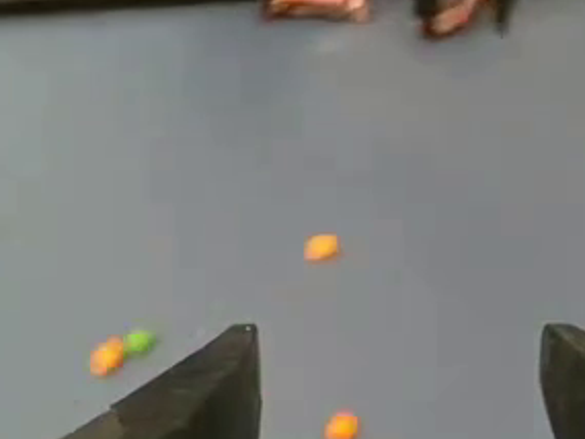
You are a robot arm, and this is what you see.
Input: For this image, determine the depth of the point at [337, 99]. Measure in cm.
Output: ~49.3 centimetres
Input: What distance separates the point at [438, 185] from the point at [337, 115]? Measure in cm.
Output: ~10.0 centimetres
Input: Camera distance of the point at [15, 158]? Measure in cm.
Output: ~49.4 centimetres
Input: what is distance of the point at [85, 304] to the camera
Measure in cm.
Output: ~39.4 centimetres
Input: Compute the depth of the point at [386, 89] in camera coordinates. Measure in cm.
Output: ~49.3 centimetres
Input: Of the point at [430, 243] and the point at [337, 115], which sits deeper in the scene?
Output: the point at [337, 115]
